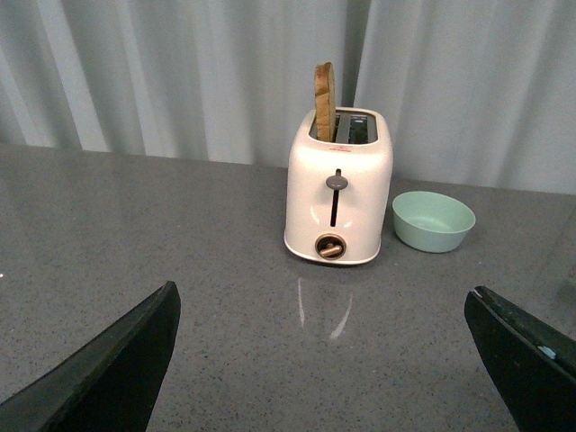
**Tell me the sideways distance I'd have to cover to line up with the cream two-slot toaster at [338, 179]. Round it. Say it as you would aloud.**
Right: five centimetres.

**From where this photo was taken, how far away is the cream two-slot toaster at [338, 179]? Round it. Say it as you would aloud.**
Thirty-nine centimetres.

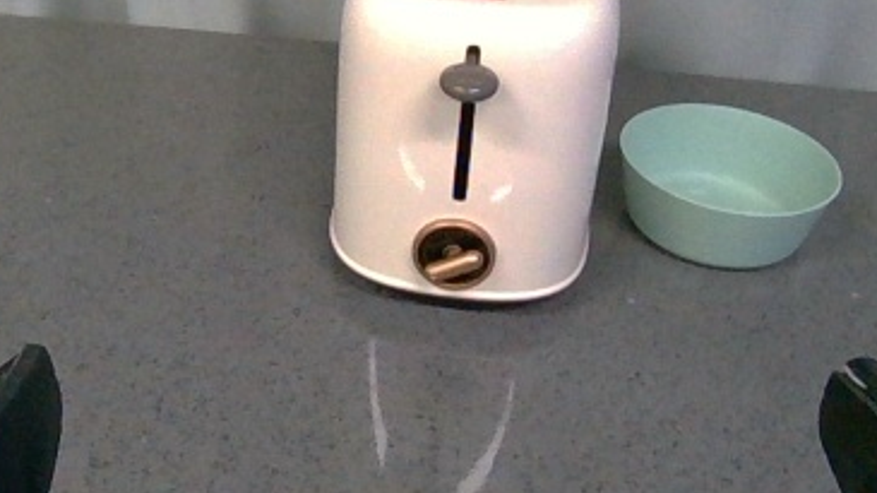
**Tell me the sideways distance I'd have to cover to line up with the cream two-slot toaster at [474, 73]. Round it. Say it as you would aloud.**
Right: four centimetres.

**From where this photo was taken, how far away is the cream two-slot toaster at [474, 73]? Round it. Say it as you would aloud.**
Thirty-nine centimetres.

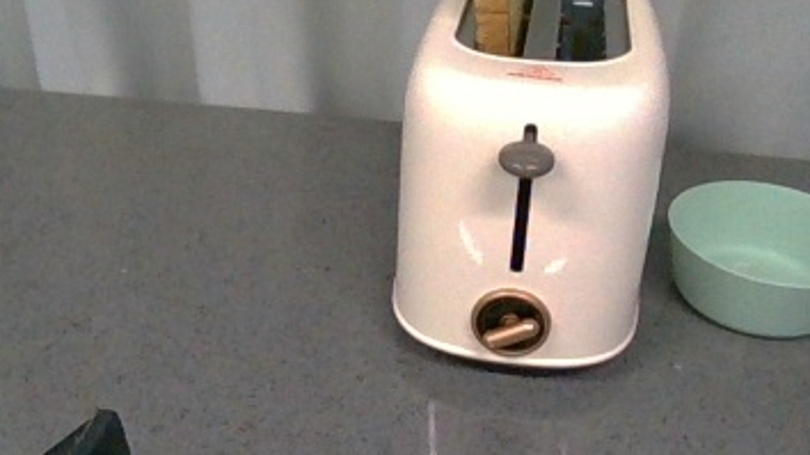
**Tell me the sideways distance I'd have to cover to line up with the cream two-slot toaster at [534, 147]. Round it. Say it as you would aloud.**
Right: five centimetres.

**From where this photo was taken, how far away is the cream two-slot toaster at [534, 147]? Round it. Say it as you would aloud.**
Thirty-nine centimetres.

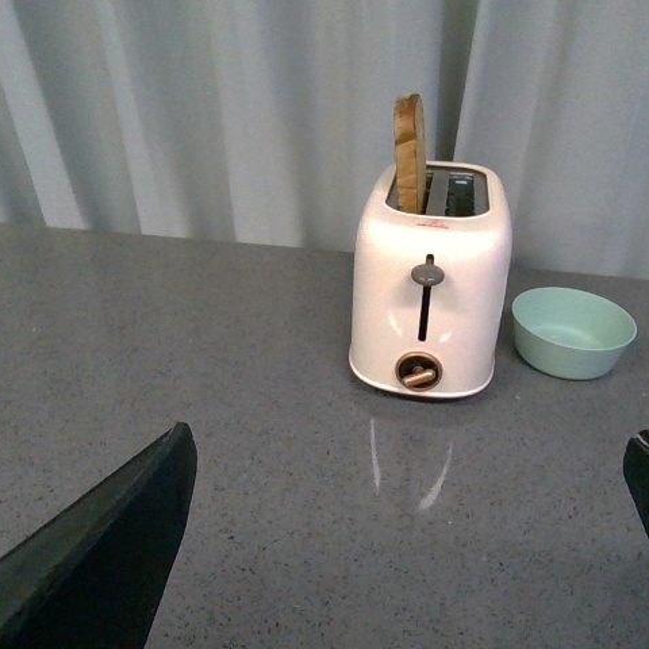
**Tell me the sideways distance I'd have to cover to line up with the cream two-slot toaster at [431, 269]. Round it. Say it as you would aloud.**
Right: four centimetres.

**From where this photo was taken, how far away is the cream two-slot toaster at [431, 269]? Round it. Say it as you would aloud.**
Thirty-nine centimetres.

